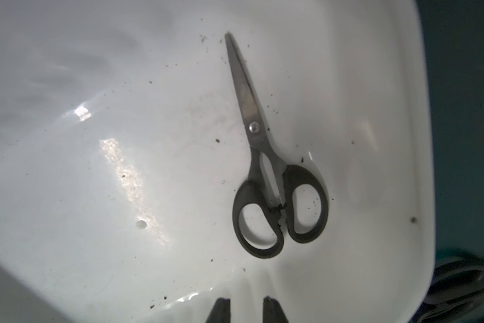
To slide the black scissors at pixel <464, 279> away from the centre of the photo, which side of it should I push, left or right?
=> Left.
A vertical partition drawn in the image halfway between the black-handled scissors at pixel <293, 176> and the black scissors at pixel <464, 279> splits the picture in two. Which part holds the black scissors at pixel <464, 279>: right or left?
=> Right.
